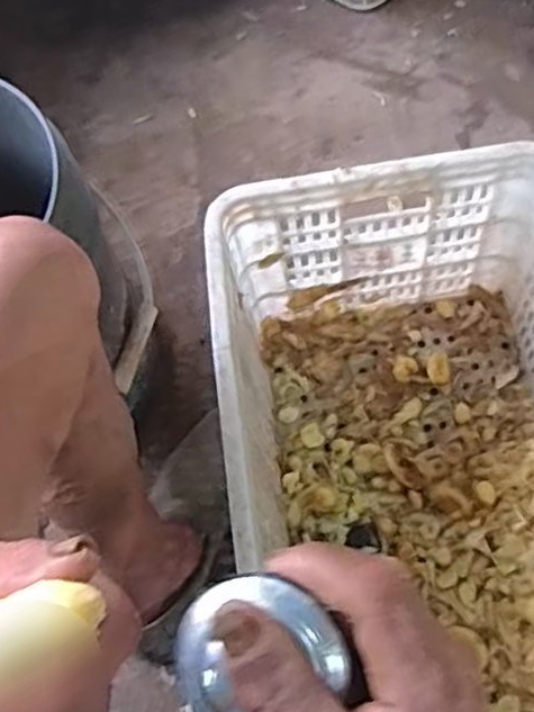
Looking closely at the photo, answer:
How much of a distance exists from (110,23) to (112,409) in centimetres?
90.9

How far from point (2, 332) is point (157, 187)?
0.657m

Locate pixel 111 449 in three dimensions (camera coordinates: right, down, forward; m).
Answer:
(-0.114, 0.068, 0.566)

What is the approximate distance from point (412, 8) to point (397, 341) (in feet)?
2.143

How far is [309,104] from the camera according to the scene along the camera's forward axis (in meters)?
1.081

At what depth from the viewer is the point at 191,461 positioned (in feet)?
2.657

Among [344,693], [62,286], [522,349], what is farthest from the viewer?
[522,349]

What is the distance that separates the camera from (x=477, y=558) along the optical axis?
2.466 feet

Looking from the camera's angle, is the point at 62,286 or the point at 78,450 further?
the point at 78,450

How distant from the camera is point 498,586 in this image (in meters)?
0.735

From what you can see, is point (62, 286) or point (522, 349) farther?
point (522, 349)

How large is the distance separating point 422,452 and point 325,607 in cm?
59.0

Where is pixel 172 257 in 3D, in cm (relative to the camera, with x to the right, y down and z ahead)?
(-12.6, -14.4, 99.8)

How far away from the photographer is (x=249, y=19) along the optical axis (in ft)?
3.849

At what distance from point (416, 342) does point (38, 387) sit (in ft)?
1.754

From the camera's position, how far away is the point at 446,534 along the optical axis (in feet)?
2.548

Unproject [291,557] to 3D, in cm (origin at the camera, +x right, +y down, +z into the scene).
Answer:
(1.1, 7.3, 26.9)

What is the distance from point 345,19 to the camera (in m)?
1.147

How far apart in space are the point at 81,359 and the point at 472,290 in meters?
0.566

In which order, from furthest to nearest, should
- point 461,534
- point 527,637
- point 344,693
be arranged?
point 461,534 → point 527,637 → point 344,693

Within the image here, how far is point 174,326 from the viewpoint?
0.959 metres

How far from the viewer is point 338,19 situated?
1.148 meters
